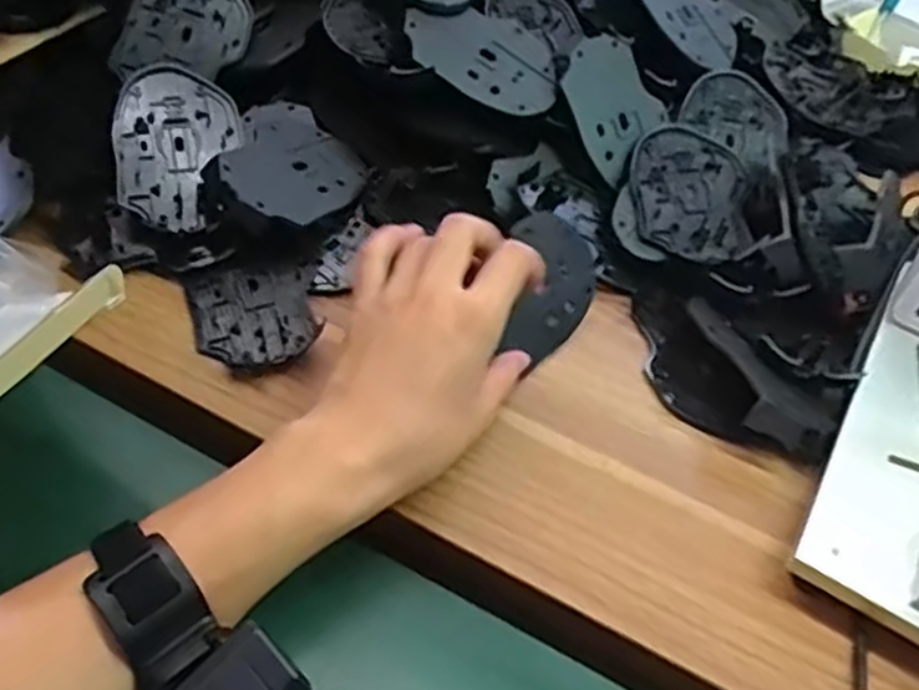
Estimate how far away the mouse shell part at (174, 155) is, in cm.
51.7
